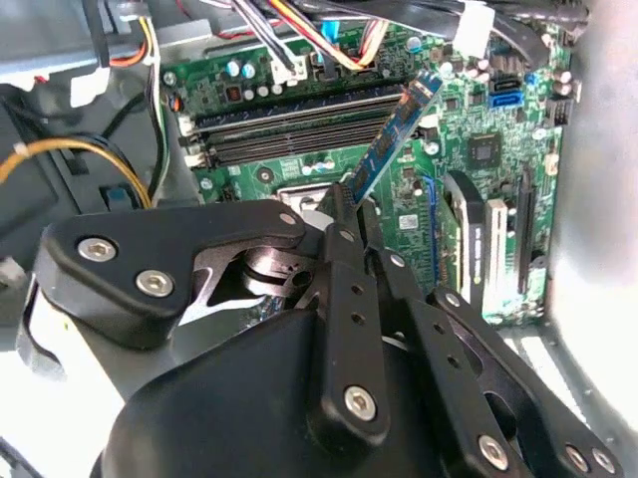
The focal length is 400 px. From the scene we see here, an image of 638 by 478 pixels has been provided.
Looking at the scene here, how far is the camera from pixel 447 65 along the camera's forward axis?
0.227 m

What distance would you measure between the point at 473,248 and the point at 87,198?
0.283 meters

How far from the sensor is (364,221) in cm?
14.9

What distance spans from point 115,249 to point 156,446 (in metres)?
0.040

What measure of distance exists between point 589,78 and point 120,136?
0.979ft

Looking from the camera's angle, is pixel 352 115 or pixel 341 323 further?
pixel 352 115

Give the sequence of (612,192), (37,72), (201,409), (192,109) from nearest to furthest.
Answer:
(201,409), (37,72), (612,192), (192,109)

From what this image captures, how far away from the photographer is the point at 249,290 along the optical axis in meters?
0.114

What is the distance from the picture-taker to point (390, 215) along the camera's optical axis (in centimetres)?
28.6

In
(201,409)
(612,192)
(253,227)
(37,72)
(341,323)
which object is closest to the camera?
(201,409)

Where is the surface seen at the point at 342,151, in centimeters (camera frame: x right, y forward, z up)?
(1.6, 26.4, 5.6)

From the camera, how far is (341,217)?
0.140 m

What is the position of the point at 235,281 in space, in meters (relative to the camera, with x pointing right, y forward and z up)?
(-0.023, 0.113, -0.013)

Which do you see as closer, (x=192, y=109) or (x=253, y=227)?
(x=253, y=227)

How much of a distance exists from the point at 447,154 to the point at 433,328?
19.0 centimetres

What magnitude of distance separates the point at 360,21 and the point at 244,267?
0.582 ft

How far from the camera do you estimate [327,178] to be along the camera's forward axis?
0.274 meters

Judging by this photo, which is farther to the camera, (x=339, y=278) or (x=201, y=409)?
(x=339, y=278)

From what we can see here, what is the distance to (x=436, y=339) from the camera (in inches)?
3.61

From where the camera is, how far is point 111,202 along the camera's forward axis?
306 millimetres

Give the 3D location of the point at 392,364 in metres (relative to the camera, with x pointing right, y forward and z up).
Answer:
(0.016, 0.087, -0.029)

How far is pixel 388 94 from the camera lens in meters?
0.227

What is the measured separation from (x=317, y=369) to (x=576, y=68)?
0.243 m
